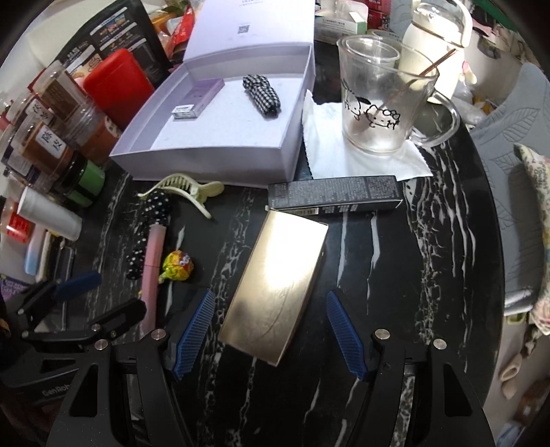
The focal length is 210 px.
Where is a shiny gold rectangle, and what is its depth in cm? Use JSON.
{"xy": [268, 304], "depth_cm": 12.8}
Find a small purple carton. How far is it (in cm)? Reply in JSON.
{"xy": [195, 101], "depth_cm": 24.9}
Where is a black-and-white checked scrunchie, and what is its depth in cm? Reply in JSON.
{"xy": [256, 84], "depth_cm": 22.0}
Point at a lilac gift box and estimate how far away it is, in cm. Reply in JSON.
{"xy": [186, 149], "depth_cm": 16.4}
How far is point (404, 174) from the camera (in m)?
0.18
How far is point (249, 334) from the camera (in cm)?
12.3
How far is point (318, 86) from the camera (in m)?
0.24
